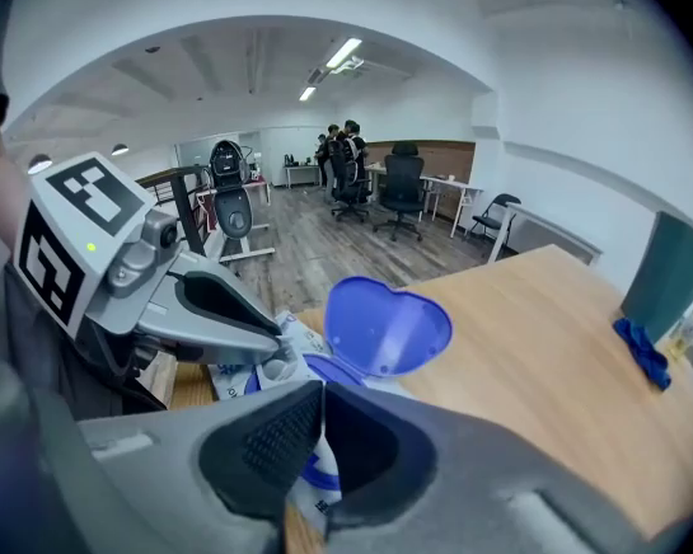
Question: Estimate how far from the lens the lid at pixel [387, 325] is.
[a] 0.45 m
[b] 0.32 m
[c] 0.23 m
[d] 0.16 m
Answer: [d]

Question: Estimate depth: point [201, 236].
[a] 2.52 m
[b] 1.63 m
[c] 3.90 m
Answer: [b]

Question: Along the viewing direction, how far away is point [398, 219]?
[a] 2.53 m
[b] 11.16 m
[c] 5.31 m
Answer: [a]

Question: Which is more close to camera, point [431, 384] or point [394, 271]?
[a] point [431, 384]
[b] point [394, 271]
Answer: [a]

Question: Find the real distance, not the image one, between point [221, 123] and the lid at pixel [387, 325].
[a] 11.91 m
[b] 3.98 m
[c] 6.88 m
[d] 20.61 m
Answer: [c]

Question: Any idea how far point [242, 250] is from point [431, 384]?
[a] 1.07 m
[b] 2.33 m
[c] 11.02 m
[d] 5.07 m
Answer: [b]

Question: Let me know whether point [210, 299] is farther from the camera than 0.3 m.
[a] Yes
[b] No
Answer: [b]

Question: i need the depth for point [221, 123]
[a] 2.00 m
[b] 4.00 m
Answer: [b]

